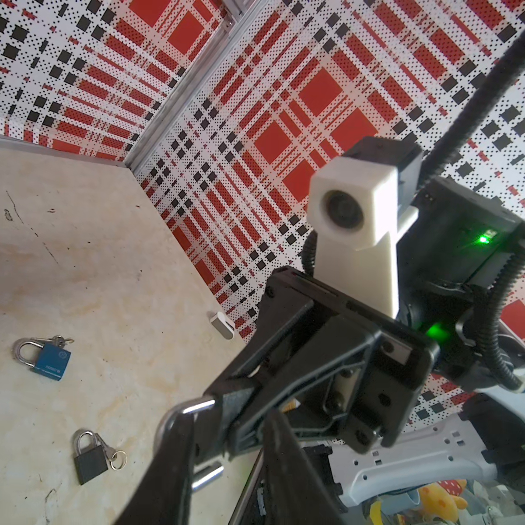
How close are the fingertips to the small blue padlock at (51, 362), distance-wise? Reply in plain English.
From the fingertips, the distance to the small blue padlock at (51, 362) comes to 0.367 m.

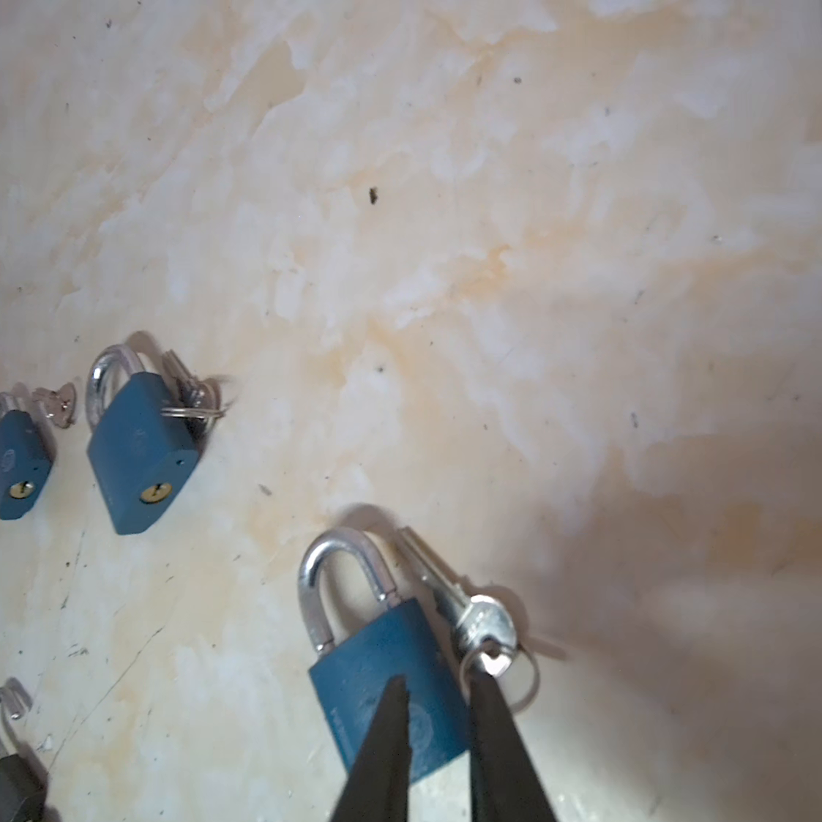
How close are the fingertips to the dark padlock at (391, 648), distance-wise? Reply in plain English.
From the fingertips, the distance to the dark padlock at (391, 648) comes to 0.027 m.

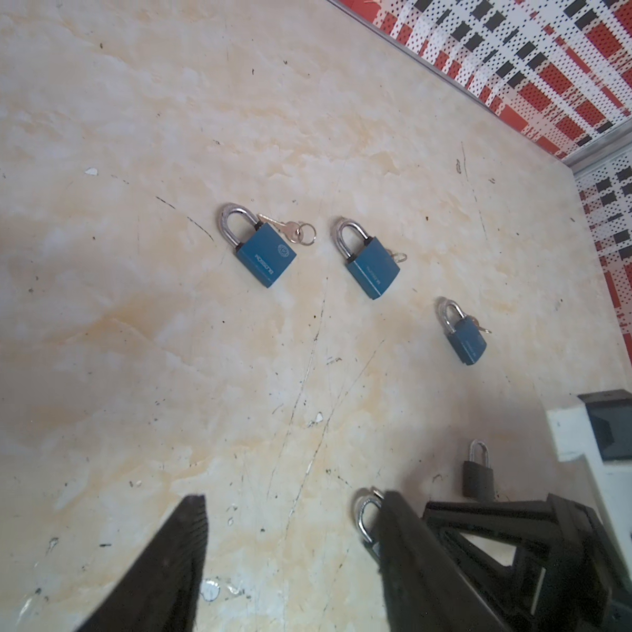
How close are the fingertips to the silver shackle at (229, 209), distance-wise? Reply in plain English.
From the fingertips, the distance to the silver shackle at (229, 209) comes to 0.220 m.

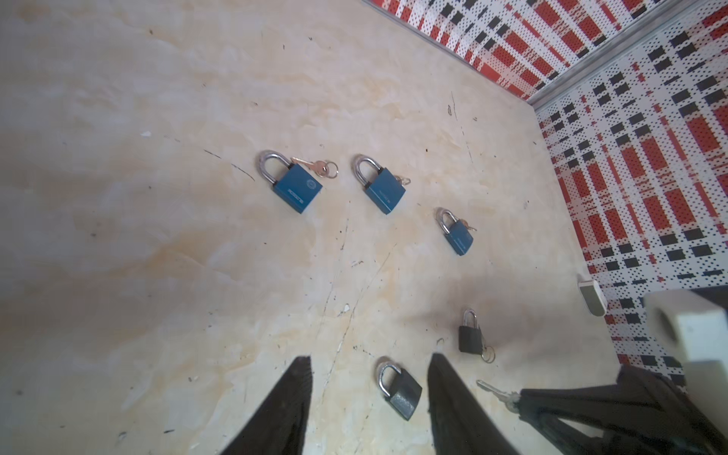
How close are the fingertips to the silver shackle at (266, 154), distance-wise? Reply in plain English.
From the fingertips, the distance to the silver shackle at (266, 154) comes to 0.220 m.

